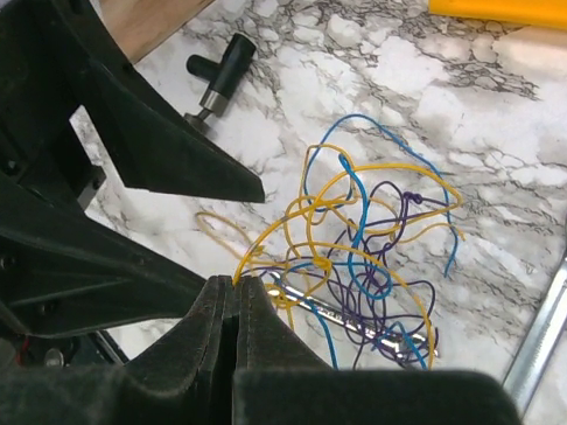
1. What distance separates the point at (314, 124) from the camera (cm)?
About 40.1 centimeters from the camera.
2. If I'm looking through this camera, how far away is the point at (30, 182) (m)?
Close to 0.181 meters.
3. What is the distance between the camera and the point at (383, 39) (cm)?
Looks like 38.9 centimeters.
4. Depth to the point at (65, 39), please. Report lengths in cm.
Approximately 18.1 centimeters.
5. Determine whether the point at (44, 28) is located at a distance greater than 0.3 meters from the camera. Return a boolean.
False
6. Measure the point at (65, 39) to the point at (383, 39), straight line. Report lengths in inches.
The distance is about 11.0 inches.
